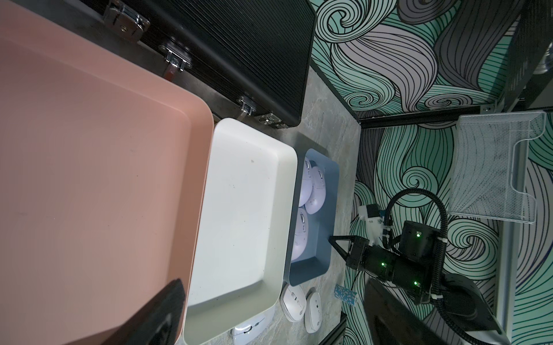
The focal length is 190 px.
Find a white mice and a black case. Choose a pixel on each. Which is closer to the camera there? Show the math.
White mice: pixel (292, 297), depth: about 43.0 cm
Black case: pixel (246, 40), depth: about 23.7 cm
Depths: 23.7 < 43.0
Answer: black case
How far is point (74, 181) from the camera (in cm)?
17.7
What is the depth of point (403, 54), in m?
0.463
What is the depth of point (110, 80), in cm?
18.9
